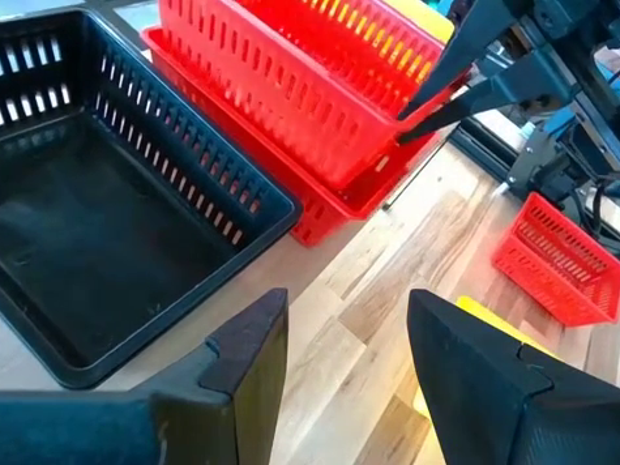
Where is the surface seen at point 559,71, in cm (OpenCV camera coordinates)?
(12.6, -8.2, 21.1)

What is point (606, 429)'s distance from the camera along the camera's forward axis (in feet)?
0.145

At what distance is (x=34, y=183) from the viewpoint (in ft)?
0.694

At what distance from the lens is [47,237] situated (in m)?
0.200

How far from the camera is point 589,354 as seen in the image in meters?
0.504

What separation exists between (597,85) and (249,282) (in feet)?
0.662

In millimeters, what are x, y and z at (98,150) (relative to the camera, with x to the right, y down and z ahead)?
(-117, -45, 235)

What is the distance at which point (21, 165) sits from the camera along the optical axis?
0.701ft

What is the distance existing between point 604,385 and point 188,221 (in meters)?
0.205

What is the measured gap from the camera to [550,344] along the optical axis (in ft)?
1.606

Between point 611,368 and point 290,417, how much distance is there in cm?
41.8

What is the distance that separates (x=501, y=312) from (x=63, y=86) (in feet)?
1.559

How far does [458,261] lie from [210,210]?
1.225ft

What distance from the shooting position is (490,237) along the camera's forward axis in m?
0.559

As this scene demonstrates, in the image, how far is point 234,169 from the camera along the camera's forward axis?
201 millimetres

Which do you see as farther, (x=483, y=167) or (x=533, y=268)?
(x=483, y=167)

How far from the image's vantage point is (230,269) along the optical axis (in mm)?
156

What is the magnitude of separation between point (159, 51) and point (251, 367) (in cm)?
22.3

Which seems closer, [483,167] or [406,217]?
[406,217]

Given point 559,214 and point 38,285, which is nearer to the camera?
point 38,285

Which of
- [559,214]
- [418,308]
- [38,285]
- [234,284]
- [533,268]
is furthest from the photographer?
[559,214]

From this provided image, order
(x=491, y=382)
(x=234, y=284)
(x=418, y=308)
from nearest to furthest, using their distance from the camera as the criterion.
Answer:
(x=491, y=382), (x=418, y=308), (x=234, y=284)

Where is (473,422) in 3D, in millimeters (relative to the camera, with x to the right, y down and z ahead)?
(28, 33, 72)
